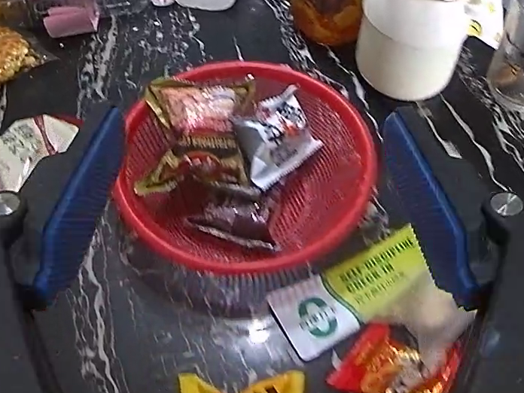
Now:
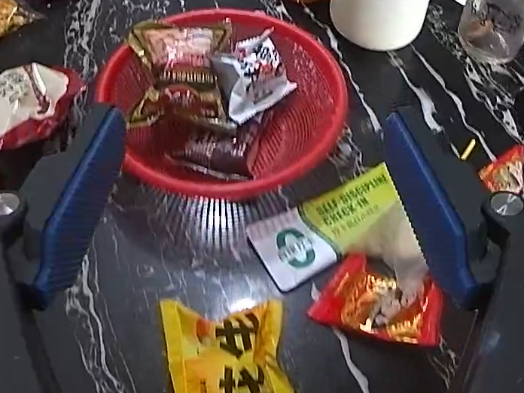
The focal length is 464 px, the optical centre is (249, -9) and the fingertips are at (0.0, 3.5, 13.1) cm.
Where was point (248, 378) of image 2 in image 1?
out of view
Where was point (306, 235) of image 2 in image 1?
[329, 303]
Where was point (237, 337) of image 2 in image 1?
out of view
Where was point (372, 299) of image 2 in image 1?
[393, 370]
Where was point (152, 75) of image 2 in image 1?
[171, 138]
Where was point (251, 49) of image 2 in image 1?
[275, 108]
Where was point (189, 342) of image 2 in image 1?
out of view
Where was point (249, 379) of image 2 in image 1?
out of view
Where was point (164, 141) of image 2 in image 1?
[182, 205]
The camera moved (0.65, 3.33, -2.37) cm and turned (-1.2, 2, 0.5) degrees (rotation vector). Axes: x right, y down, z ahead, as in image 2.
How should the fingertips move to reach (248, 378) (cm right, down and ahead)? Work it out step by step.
Match in image 1: out of view, so can't triangulate
Depth ~ 18.0 cm
Right of the camera ~ -0.1 cm
Down from the camera ~ 20.2 cm
From the fingertips = (right, down, depth) - fingertips = (-0.1, 20.2, 18.0) - (0.0, 3.5, 13.1) = (-0.1, 16.7, 4.9) cm
Between the fingers? no
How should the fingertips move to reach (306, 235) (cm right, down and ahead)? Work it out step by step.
Match in image 1: (329, 303)
Lens distortion: too large to triangulate
Depth ~ 27.7 cm
Right of the camera ~ 3.8 cm
Down from the camera ~ 16.2 cm
From the fingertips = (right, down, depth) - fingertips = (3.8, 16.2, 27.7) - (0.0, 3.5, 13.1) = (3.8, 12.7, 14.6) cm
Between the fingers? no
